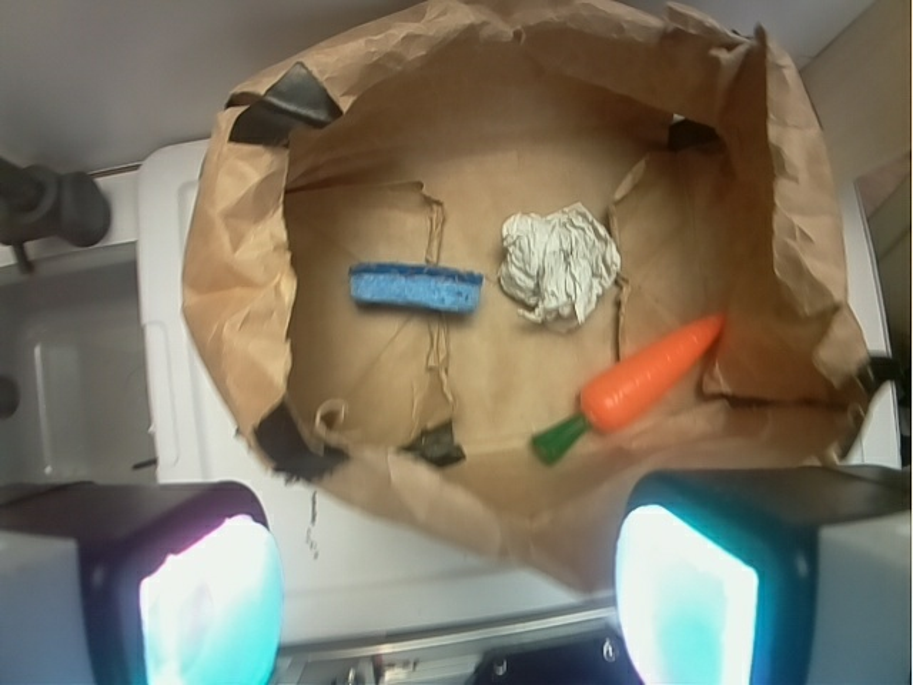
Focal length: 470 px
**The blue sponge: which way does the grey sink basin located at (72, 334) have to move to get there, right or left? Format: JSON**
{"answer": "right"}

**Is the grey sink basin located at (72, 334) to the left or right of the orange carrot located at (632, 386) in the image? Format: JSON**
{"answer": "left"}

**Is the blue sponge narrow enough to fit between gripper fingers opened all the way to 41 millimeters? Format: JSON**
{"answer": true}

